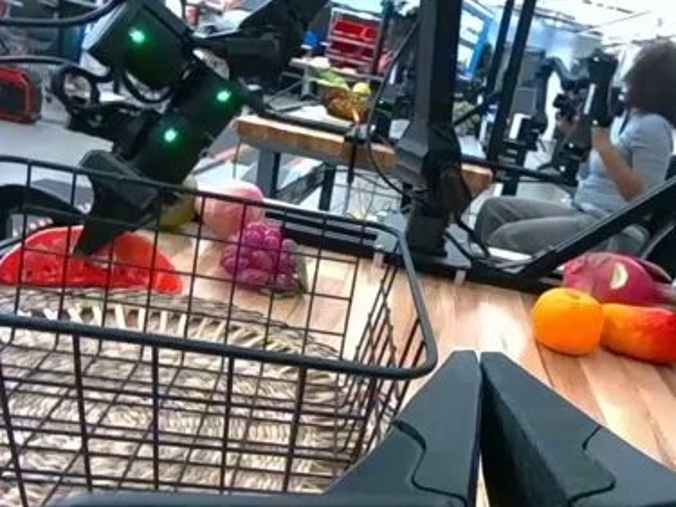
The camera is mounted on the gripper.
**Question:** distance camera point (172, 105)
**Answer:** 54.0 cm.

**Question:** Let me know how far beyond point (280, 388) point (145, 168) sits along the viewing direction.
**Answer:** 10.1 cm.

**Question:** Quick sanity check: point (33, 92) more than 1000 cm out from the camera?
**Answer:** No.

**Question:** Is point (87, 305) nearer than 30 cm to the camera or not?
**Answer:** No.

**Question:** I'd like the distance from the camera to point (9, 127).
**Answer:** 438.5 cm.

